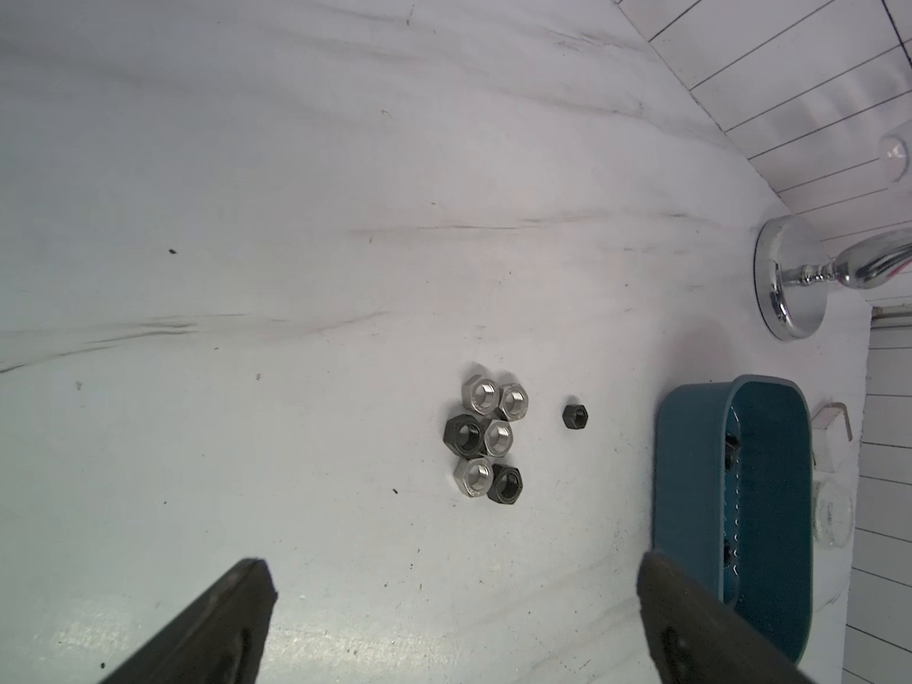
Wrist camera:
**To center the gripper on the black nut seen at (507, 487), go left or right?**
Right.

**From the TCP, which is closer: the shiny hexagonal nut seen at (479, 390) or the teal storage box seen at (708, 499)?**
That's the shiny hexagonal nut.

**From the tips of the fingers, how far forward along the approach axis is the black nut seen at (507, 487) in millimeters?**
Around 146mm forward.

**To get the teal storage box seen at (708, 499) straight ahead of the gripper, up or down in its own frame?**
It's down.

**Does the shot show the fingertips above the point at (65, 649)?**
Yes.

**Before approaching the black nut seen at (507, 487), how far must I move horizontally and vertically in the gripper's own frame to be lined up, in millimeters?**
It's 49mm right and 121mm down.

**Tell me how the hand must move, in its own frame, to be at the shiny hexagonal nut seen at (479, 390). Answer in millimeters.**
Shift 29mm right, 60mm down and 170mm forward.

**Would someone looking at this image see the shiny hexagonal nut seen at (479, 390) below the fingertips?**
No.

